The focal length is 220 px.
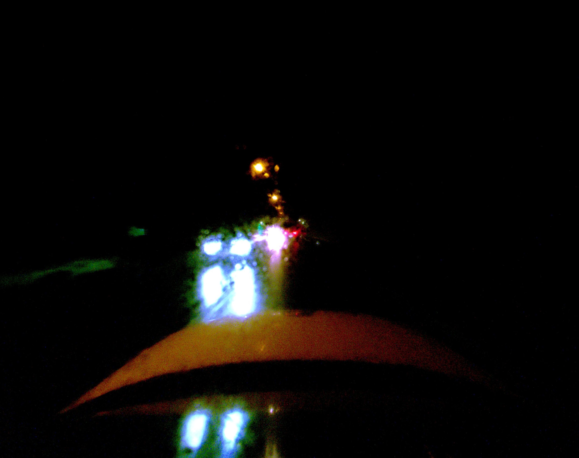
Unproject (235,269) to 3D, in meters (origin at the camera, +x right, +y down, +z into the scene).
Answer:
(-3.35, 2.37, 12.47)

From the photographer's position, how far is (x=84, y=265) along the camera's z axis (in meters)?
6.92

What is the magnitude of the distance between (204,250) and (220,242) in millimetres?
3549

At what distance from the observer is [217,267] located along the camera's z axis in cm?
1211

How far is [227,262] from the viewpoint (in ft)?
41.1

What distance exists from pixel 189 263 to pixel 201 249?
5222 mm

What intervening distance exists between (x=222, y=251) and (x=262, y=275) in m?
5.67

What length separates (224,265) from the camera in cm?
1239

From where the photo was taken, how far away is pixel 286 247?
2892 centimetres

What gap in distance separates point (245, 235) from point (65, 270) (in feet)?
24.8

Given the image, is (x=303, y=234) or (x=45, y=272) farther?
(x=303, y=234)

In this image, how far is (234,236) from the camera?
12.6 m

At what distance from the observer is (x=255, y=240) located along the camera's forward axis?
43.0ft

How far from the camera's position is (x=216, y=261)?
1240 cm

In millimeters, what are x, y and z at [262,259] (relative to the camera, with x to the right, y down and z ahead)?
(-1564, 1584, 10952)

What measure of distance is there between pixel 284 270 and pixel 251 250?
16.9 feet

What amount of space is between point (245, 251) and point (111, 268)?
20.7 ft

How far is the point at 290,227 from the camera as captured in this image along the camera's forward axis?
29090 millimetres

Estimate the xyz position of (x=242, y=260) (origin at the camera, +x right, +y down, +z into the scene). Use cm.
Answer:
(-296, 185, 1255)
